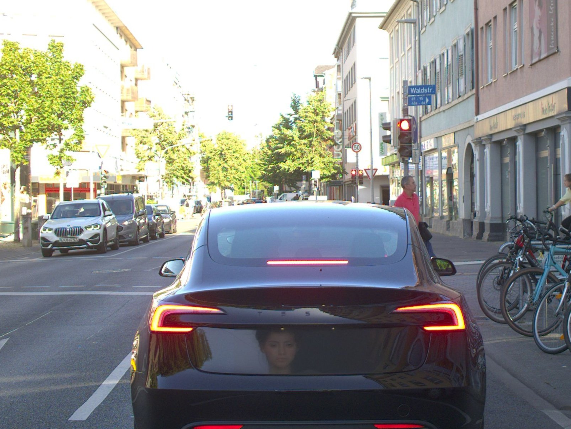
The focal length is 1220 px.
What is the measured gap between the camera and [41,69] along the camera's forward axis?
146 ft

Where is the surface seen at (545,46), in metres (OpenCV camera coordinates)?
(6.53, -4.20, 30.64)

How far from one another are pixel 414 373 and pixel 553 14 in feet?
83.2

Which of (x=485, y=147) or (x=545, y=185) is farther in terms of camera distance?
(x=485, y=147)

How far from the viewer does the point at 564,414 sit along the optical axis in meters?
8.47

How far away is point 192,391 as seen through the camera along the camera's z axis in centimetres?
580

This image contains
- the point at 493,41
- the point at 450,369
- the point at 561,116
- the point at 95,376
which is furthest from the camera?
the point at 493,41

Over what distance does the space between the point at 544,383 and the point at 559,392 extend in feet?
1.53

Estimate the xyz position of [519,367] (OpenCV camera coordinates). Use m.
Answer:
(2.02, 1.31, 10.54)

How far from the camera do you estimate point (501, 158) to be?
37.2m

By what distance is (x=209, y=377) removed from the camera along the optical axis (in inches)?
227

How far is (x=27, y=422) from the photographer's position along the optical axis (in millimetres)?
8284

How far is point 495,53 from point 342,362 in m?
34.0

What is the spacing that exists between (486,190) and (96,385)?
30.7 meters

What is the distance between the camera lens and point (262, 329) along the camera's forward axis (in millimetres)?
5775

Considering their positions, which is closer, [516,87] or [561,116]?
[561,116]

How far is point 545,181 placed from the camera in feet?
106

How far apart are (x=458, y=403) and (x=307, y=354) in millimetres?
759

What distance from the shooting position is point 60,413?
28.5 feet

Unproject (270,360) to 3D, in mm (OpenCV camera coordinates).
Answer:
(-71, 684, 5764)

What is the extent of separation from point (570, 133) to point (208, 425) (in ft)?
83.4

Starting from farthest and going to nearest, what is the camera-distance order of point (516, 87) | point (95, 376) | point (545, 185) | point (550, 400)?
point (516, 87)
point (545, 185)
point (95, 376)
point (550, 400)
